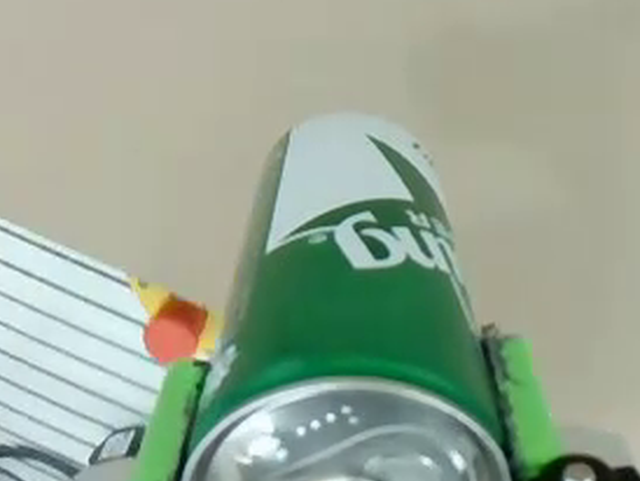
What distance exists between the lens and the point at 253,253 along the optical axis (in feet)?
0.575

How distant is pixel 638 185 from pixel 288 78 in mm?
186

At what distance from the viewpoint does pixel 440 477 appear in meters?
0.126

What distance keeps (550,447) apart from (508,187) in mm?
305

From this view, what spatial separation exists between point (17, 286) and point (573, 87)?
0.475 m

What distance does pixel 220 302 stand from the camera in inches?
18.69

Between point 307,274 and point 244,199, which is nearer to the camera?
point 307,274

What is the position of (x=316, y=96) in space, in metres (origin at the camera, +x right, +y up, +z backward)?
(-0.002, 0.071, -0.411)

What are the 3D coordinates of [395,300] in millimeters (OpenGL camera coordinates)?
(13, -10, -142)

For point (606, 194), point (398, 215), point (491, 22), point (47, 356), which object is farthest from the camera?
point (47, 356)

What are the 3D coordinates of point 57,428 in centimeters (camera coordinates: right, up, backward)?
(-23.6, -17.1, -72.2)

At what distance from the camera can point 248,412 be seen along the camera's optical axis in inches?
4.79

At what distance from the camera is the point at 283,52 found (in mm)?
403

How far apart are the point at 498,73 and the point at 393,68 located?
0.167ft

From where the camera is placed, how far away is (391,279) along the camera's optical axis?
0.149m

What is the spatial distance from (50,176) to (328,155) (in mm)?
293

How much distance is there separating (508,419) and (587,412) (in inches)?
14.64

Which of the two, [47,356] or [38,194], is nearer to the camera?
[38,194]

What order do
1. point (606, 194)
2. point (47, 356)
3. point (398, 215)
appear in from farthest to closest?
point (47, 356), point (606, 194), point (398, 215)

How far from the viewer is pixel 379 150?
205 mm

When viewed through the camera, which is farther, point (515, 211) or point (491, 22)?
point (515, 211)

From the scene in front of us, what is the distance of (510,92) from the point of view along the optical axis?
0.395 m

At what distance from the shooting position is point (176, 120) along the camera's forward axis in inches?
16.81
